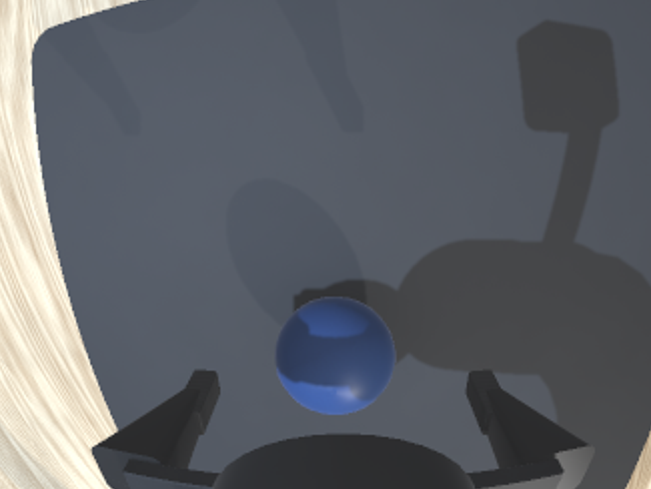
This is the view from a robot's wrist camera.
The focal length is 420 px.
Roughly how far is the point at (533, 245) from the ball at pixel (335, 355) in the actual scene?
120 mm
Quick check: how far is the point at (79, 31) from the point at (467, 281)?
250 mm
Say the depth of the point at (275, 301).
219 mm
Which object has the greater depth, the ball at pixel (335, 355) or the point at (533, 245)?
the point at (533, 245)
Where along the depth axis is the point at (291, 85), counting from the camera?
186 mm
